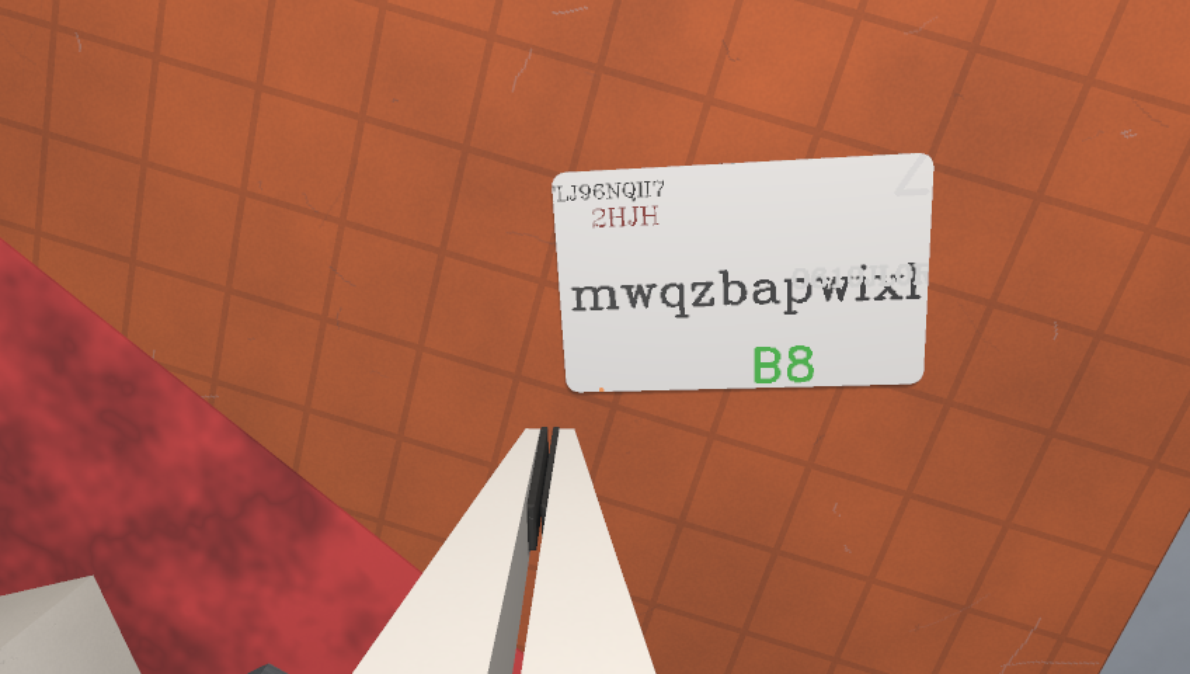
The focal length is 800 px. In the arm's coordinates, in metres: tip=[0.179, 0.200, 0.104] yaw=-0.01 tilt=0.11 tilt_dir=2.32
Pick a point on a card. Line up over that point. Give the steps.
Card: at (745, 274)
Where the gripper would land: (590, 342)
Gap right in the image ≈ 0.037 m
Gap up in the image ≈ 0.017 m
Image right, in the arm's axes = (cos(yaw), sin(yaw)) = (cos(-0.01), sin(-0.01)) = (1.000, -0.010)
Image up, in the arm's axes = (-sin(yaw), cos(yaw)) = (0.010, 1.000)
Move = gap right * image right + gap up * image up = 0.037 * (1.000, -0.010) + 0.017 * (0.010, 1.000) = (0.037, 0.017) m
Goal = tip + move = (0.179, 0.200) + (0.037, 0.017) = (0.216, 0.217) m
Distance to move = sqrt(0.037^2 + 0.017^2) = 0.041 m
Already lined up (within 0.02 m)? 0.041 >= 0.02, so no
